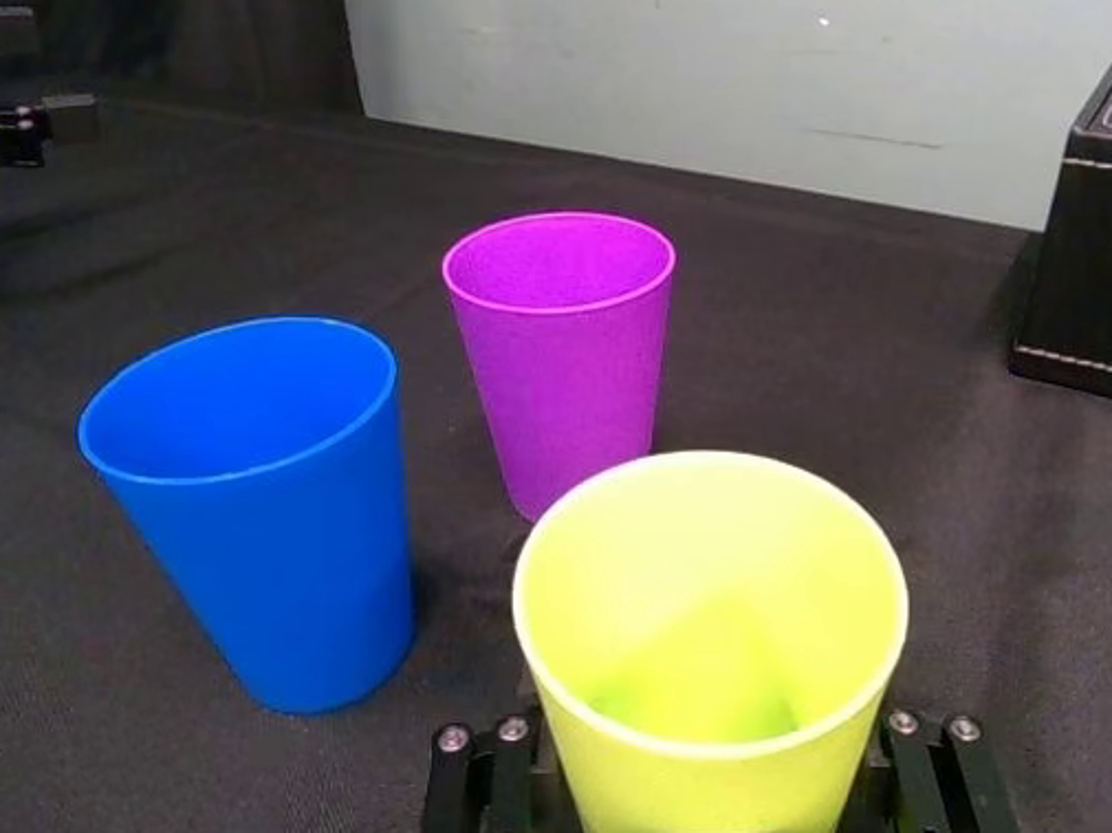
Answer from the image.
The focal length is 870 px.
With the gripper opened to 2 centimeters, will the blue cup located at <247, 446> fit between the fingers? No
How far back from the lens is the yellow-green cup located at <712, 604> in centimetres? 16.7 centimeters
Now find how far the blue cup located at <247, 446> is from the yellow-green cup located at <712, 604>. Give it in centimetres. 12.8 centimeters
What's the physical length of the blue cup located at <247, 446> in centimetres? 9.1 centimeters
